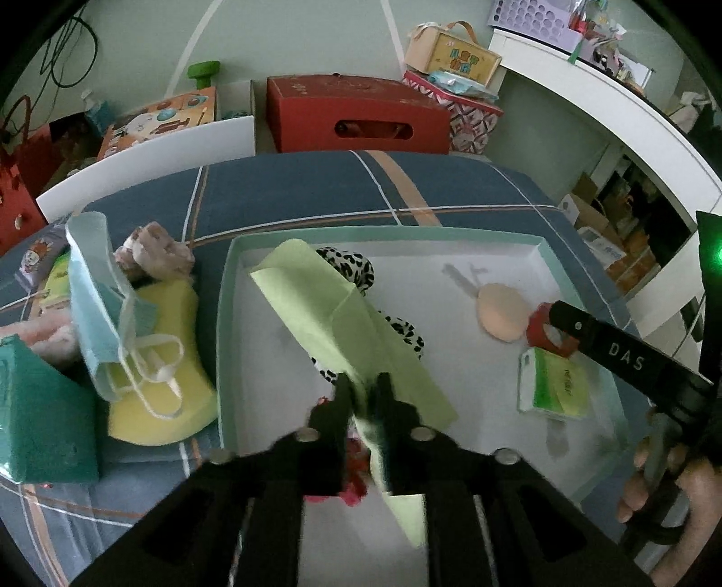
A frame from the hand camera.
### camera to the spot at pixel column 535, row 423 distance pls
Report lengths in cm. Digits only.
16.5

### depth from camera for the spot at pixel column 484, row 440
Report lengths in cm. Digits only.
15.5

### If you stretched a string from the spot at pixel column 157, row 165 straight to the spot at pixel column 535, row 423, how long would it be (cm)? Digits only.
51.1

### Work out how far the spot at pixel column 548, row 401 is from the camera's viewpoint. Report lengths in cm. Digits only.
15.2

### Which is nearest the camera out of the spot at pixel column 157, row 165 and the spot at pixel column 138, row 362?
spot at pixel column 138, row 362

